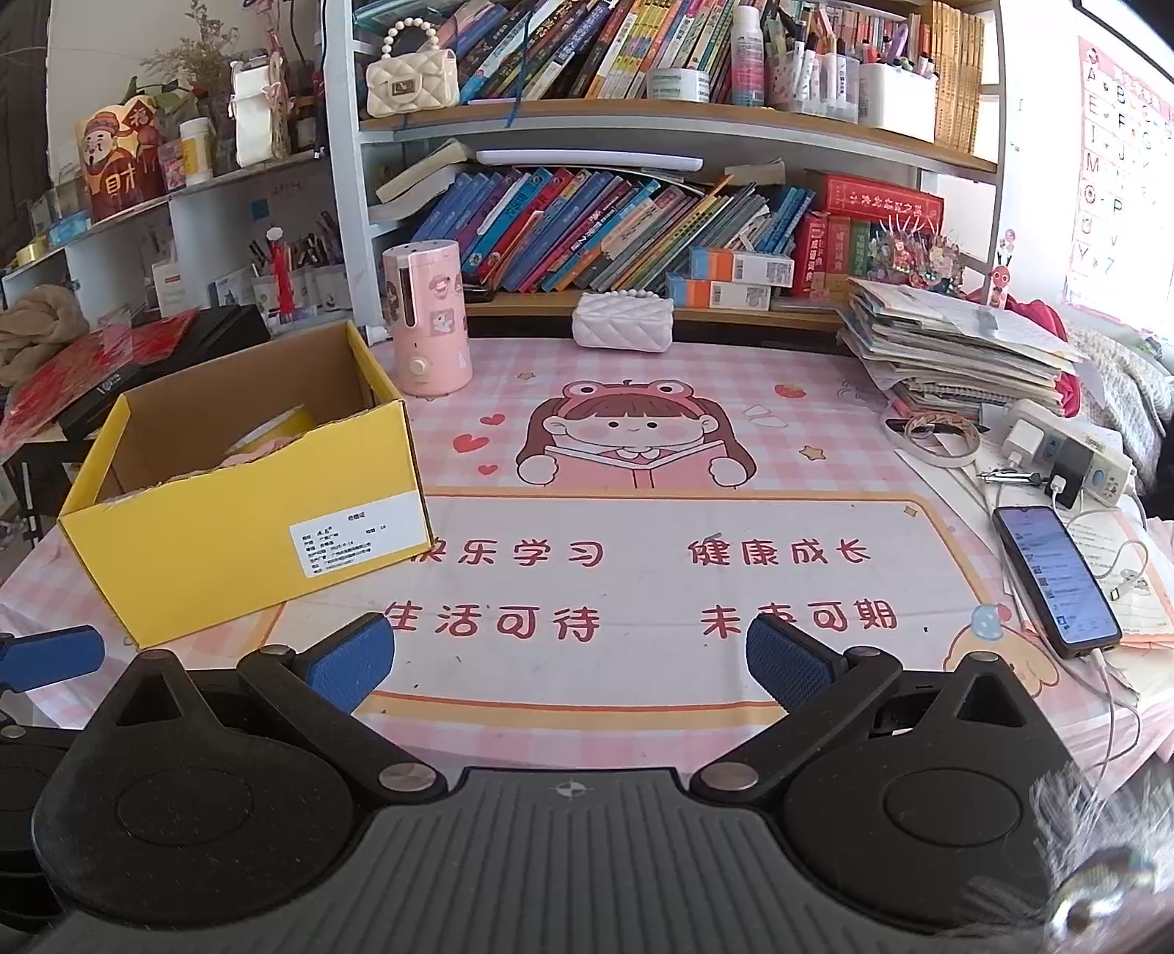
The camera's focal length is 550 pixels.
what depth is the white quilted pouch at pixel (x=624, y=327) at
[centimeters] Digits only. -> 63.7
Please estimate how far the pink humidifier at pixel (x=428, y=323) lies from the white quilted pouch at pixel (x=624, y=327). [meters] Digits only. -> 0.238
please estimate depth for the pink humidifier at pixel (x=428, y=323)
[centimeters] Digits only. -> 53.0
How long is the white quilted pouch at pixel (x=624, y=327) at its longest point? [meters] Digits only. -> 0.121
